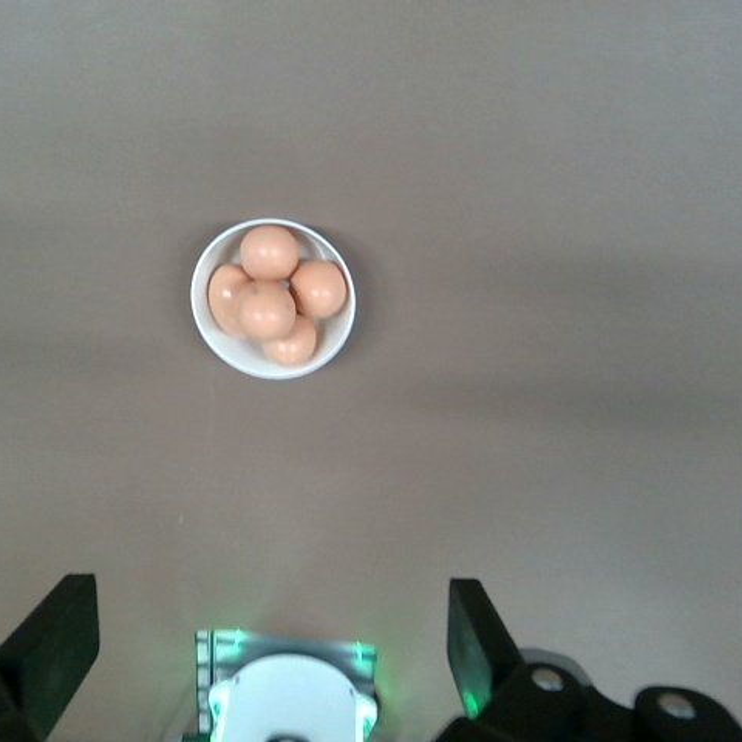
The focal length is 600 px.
<question>Robot: what's my move to the tan-orange egg at (268, 309) in my own frame, on all axes, in m?</question>
<answer>0.021 metres to the left, 0.074 metres up and 0.258 metres forward</answer>
<question>Distance from the jaw tips to the white bowl at (243, 354) along the approach axis, in m?</question>
<answer>~0.305 metres</answer>
<question>State whether the white bowl at (243, 354) appears left or right of the gripper.</question>
<answer>Left</answer>
